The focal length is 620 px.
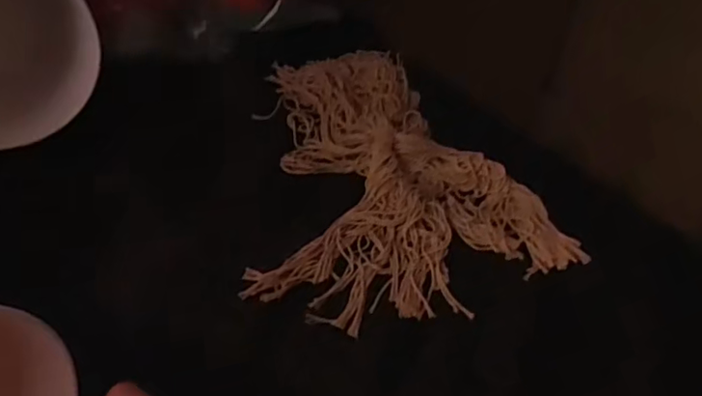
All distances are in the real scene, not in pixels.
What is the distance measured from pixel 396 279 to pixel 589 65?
109.7 cm

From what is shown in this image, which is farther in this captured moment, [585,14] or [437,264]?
[585,14]

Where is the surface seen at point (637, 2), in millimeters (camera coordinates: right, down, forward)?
(573, -390, 1237)

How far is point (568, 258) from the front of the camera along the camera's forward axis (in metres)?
0.472

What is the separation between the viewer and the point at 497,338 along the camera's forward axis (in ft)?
1.355

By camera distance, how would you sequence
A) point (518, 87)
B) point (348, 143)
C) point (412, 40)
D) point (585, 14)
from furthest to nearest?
1. point (412, 40)
2. point (518, 87)
3. point (585, 14)
4. point (348, 143)

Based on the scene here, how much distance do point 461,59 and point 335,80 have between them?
1.297 m

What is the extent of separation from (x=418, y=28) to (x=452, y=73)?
0.208 m

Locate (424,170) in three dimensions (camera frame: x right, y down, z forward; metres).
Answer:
(0.064, -0.024, 0.541)

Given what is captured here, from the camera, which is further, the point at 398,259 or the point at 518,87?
the point at 518,87

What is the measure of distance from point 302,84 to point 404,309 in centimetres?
29.9

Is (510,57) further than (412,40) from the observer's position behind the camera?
No

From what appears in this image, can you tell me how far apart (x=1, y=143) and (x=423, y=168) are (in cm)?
35.9

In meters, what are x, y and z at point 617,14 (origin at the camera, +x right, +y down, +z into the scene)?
(0.559, -0.385, 1.299)

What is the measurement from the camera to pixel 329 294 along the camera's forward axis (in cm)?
43.1

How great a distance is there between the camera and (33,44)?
581 mm

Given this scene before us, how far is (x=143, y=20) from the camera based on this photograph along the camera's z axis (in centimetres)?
62.6

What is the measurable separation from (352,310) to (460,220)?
130 millimetres

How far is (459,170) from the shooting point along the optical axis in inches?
21.08

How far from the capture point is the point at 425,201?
19.65 inches

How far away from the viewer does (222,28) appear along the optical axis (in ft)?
2.268

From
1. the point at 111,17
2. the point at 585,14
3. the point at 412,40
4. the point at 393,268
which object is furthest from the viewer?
the point at 412,40

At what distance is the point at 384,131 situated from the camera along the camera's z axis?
0.546 metres
